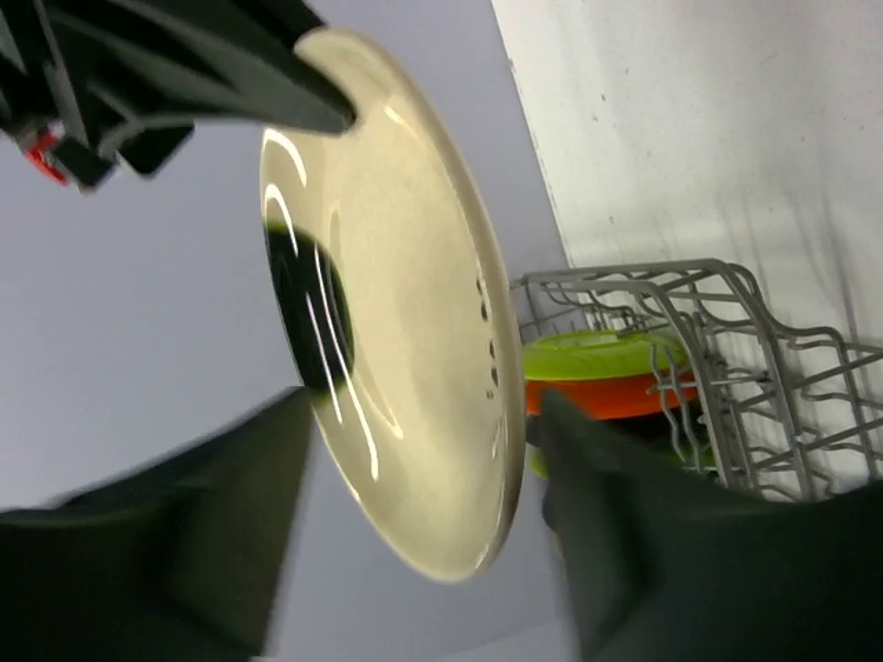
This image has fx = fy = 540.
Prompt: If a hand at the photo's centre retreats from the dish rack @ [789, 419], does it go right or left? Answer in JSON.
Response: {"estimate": "left"}

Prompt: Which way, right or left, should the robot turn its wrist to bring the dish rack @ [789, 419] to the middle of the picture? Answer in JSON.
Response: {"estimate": "right"}

